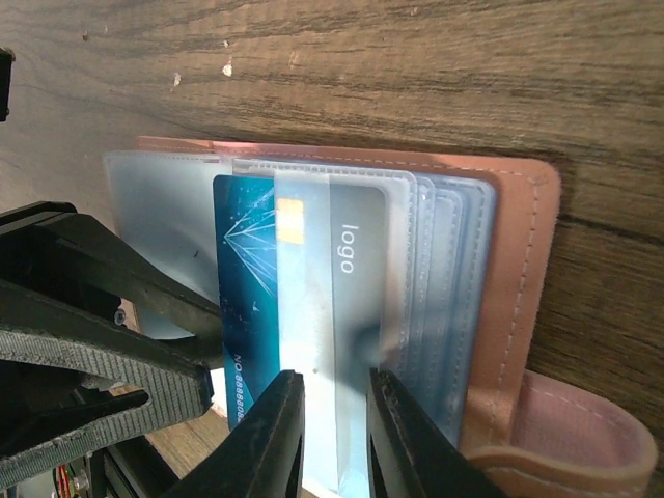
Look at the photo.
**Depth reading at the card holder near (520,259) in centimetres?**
7.5 cm

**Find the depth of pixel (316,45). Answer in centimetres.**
10.5 cm

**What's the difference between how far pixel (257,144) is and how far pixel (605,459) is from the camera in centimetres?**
5.3 cm

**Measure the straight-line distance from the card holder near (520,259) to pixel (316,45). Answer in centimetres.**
7.4 cm

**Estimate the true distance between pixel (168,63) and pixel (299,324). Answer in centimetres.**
11.7 cm

